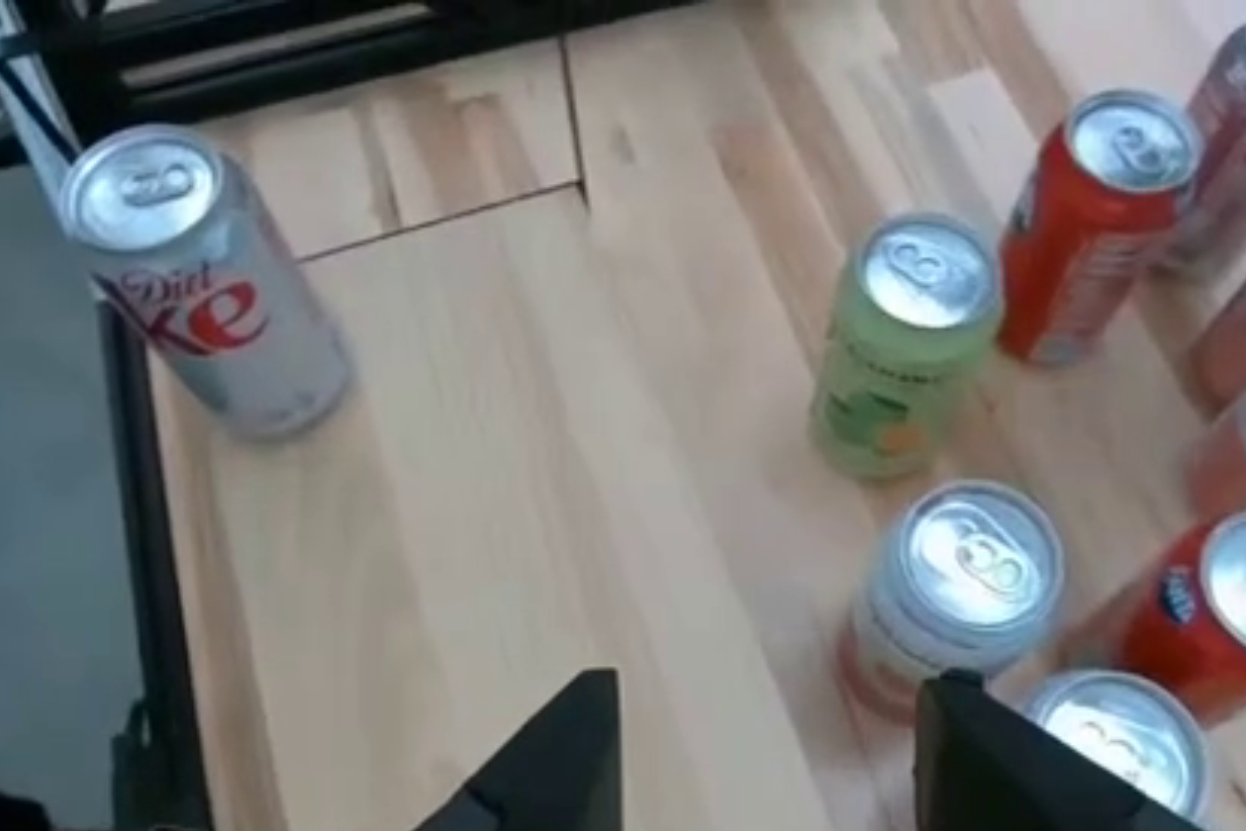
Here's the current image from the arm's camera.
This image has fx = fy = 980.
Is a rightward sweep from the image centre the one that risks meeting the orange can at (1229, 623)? Yes
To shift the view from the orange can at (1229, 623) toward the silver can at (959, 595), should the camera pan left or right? Left
